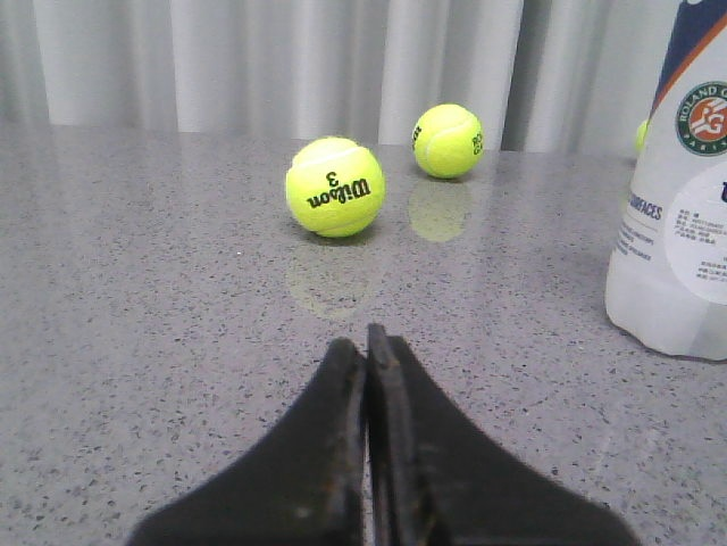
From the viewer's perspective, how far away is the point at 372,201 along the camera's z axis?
37.2 centimetres

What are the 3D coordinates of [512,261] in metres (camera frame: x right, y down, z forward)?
(0.099, 0.009, 0.373)

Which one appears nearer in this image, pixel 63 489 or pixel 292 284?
pixel 63 489

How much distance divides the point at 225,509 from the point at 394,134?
2.037ft

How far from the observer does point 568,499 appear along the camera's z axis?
0.064 metres

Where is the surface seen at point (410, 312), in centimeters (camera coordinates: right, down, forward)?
(2.5, 3.5, 30.6)

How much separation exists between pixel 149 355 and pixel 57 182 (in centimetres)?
29.5

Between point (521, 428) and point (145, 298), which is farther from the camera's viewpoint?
point (145, 298)

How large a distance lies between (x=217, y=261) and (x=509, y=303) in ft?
0.595

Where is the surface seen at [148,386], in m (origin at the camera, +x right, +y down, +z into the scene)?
(-0.093, 0.059, 0.241)

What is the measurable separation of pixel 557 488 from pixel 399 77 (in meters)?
0.604

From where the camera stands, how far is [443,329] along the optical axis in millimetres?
292

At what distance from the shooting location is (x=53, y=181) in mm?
482

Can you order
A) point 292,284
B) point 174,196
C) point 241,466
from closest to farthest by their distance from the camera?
point 241,466 → point 292,284 → point 174,196

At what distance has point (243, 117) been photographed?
658 mm

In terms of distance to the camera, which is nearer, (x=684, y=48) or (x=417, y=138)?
(x=684, y=48)

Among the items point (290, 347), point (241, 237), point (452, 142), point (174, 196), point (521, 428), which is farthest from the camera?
point (452, 142)

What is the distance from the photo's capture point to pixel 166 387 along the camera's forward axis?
0.241 m

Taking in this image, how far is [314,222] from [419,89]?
0.331m

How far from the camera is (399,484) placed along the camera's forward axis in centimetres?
8.0

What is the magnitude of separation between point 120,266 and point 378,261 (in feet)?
0.524

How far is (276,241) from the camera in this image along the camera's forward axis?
0.385m

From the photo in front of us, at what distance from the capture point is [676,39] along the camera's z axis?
241mm
